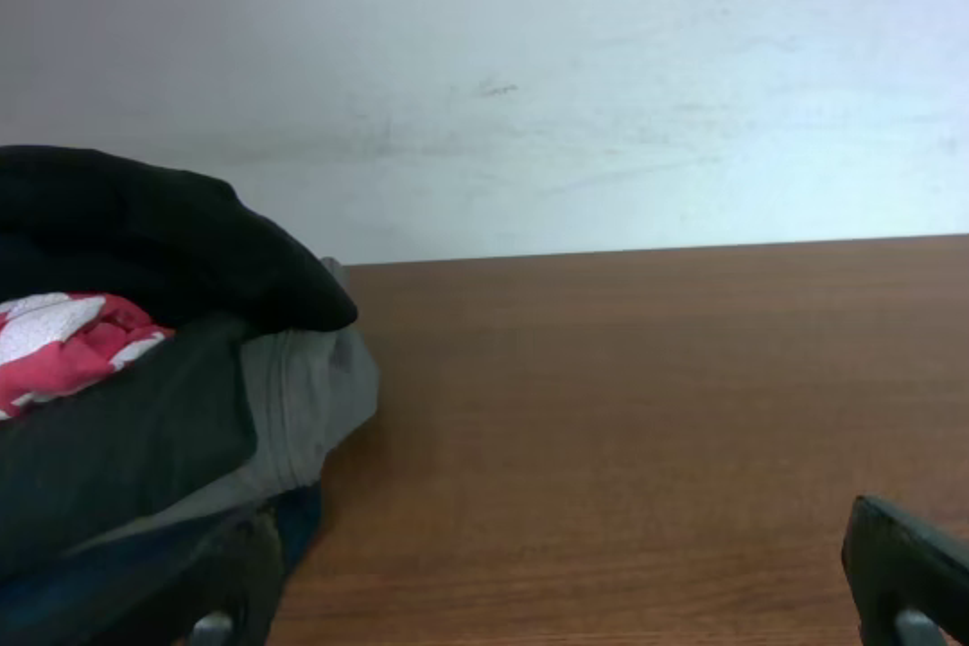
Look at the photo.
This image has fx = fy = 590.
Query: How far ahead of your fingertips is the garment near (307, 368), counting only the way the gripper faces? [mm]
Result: Around 206 mm
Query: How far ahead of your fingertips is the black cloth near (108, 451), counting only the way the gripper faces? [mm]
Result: Around 117 mm
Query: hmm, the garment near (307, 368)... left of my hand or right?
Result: Left
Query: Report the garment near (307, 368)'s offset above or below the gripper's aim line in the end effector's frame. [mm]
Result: Down 91 mm
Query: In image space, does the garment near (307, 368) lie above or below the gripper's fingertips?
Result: Above
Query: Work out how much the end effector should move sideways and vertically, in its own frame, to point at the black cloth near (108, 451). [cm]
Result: Left 18.7 cm, then down 7.8 cm
